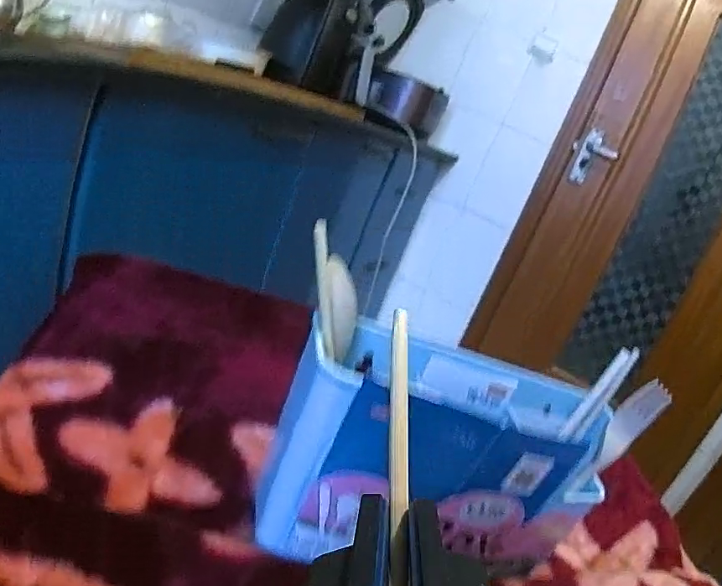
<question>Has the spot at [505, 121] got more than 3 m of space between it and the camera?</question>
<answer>No.</answer>
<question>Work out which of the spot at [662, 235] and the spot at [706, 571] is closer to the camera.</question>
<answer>The spot at [706, 571].</answer>
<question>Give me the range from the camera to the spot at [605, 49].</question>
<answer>1.30 m.</answer>
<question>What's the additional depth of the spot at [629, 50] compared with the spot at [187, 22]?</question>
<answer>0.19 m.</answer>
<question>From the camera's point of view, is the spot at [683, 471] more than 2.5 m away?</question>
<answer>No.</answer>
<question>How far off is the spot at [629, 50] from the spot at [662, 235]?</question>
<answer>0.57 m.</answer>
